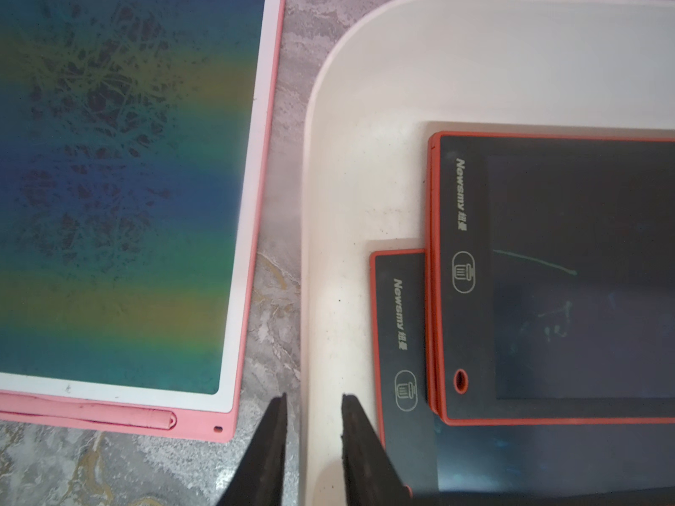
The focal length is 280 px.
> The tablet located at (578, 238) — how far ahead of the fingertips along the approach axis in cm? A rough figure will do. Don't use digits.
Eight centimetres.
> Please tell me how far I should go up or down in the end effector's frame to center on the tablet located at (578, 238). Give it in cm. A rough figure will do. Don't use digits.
Up by two centimetres.
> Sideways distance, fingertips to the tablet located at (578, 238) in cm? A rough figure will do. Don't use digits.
Right by fourteen centimetres.
